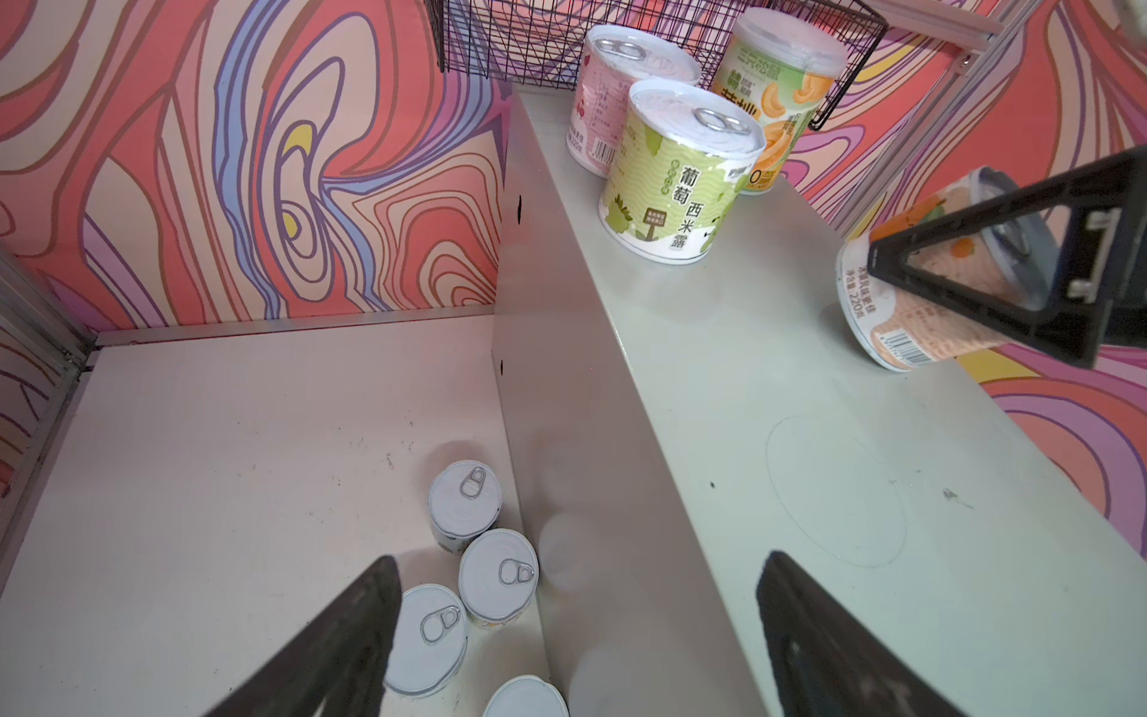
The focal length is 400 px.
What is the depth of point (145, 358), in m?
0.489
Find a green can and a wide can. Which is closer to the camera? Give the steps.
Green can: pixel (690, 147), depth ≈ 18.7 cm
Wide can: pixel (782, 63), depth ≈ 24.5 cm
Comparison: 18.7 < 24.5
Answer: green can
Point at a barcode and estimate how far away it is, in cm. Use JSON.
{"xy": [898, 342], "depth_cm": 20.0}
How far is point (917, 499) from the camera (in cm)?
17.2
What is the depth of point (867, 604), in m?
0.141
